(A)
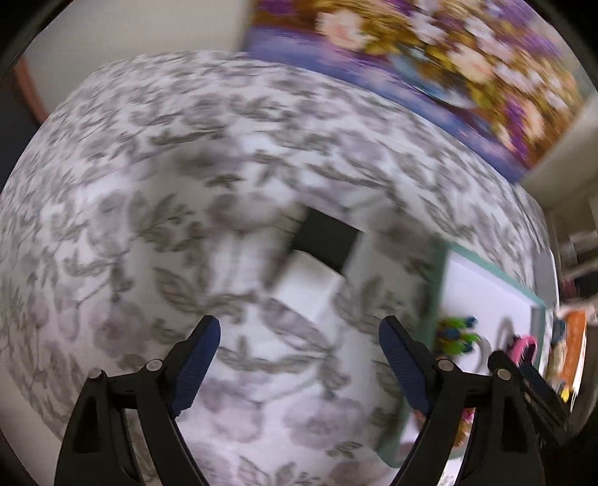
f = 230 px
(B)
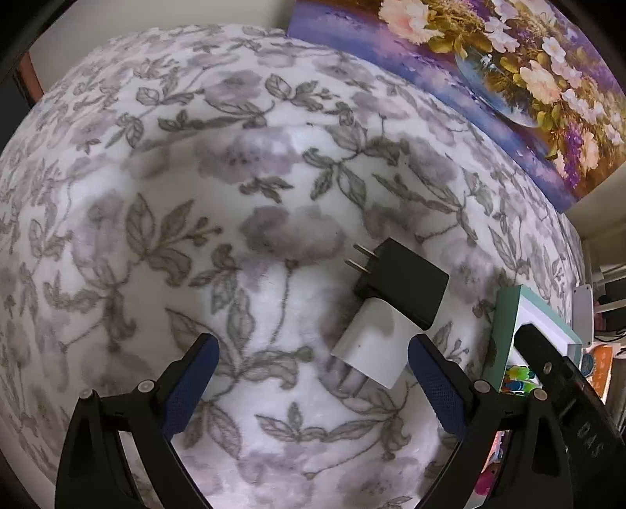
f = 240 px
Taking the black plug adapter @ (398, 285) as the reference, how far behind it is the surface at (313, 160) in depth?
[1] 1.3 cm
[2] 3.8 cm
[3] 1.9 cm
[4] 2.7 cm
2
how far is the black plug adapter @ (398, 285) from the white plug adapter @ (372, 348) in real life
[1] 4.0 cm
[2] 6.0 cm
1
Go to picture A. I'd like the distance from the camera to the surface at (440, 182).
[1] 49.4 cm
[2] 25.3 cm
2
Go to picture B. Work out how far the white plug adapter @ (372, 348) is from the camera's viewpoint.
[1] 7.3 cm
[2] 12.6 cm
2
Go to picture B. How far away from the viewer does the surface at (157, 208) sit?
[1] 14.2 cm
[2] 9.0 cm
1
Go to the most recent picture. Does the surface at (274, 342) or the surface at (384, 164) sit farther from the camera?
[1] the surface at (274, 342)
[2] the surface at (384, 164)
2
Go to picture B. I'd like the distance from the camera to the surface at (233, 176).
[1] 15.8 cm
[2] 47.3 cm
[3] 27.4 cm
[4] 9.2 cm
1
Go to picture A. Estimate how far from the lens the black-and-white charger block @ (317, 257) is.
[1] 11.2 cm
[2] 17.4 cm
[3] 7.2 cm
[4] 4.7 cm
2
